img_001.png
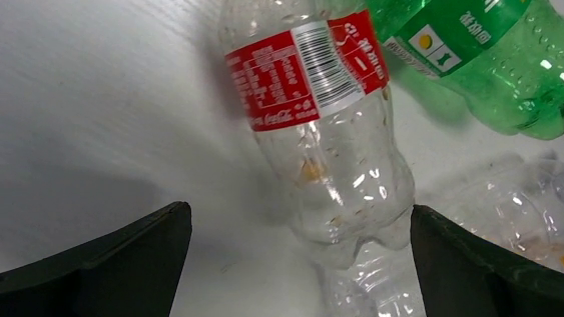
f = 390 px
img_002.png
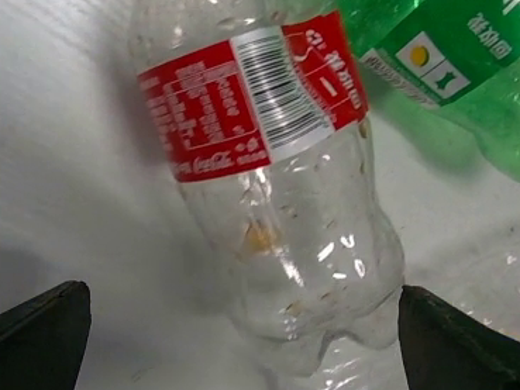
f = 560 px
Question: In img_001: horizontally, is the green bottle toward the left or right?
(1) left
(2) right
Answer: 2

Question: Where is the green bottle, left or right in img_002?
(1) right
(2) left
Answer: 1

